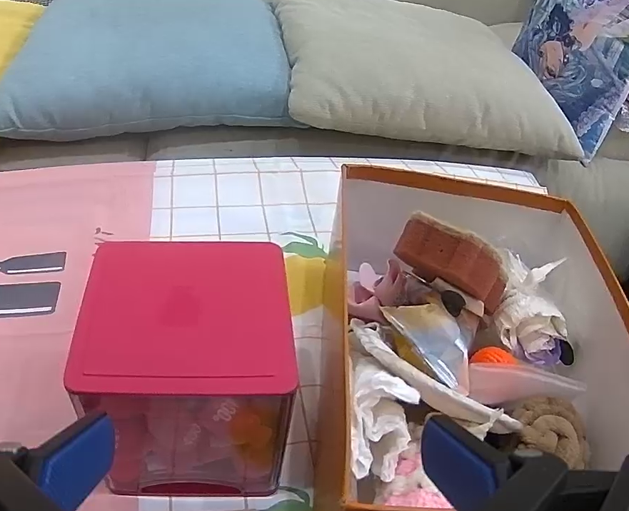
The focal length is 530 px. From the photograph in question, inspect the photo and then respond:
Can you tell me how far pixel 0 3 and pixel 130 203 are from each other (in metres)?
0.608

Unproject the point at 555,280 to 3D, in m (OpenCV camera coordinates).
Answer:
(0.218, 0.020, 0.449)

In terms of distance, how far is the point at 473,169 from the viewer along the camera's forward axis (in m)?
0.701

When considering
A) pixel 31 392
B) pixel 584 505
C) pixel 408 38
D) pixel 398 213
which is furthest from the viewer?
pixel 408 38

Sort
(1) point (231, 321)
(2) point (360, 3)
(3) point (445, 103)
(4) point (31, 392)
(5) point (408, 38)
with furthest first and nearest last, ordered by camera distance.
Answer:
(2) point (360, 3)
(5) point (408, 38)
(3) point (445, 103)
(4) point (31, 392)
(1) point (231, 321)

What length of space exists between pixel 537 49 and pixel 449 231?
73.5 centimetres

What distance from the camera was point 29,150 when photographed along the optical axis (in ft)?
2.074

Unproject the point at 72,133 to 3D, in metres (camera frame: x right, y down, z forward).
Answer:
(-0.308, -0.163, 0.630)

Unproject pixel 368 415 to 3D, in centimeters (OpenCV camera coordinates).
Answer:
(2.9, 8.4, 27.5)

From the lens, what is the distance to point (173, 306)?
11.14 inches

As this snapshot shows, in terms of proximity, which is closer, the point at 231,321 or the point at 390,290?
the point at 231,321

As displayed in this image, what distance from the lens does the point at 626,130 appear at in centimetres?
81.2

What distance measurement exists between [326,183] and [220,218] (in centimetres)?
13.1

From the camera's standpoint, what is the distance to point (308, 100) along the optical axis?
0.654 m

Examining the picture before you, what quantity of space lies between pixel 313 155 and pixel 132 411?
0.507 metres

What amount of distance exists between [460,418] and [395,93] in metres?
0.478

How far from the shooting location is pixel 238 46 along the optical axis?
0.696 metres

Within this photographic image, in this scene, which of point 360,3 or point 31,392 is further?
point 360,3

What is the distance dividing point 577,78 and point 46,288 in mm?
857

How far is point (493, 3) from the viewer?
1290mm

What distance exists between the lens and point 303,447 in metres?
0.350

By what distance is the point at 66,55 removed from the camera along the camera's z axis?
63.6 centimetres
